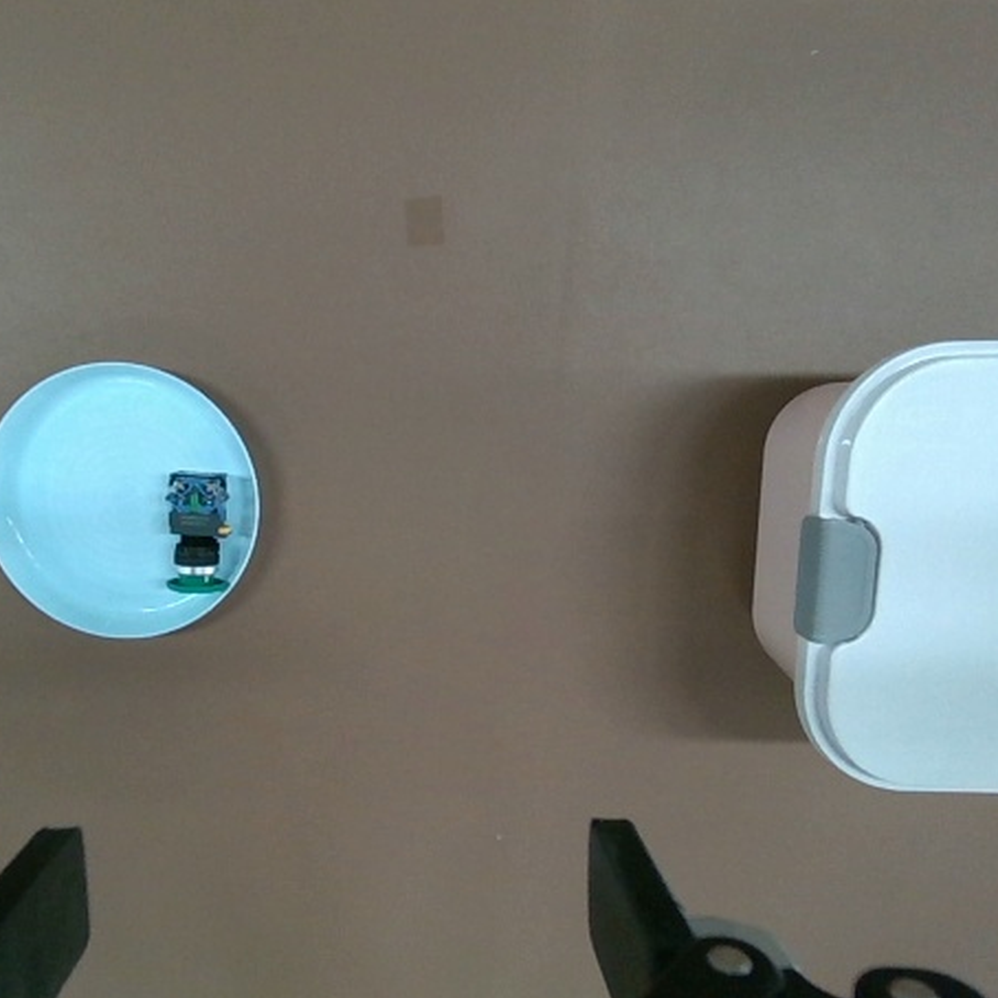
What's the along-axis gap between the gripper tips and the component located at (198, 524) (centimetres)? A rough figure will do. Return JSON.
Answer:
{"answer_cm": 39}
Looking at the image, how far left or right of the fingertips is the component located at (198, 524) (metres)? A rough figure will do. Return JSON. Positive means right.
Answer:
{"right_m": -0.12}
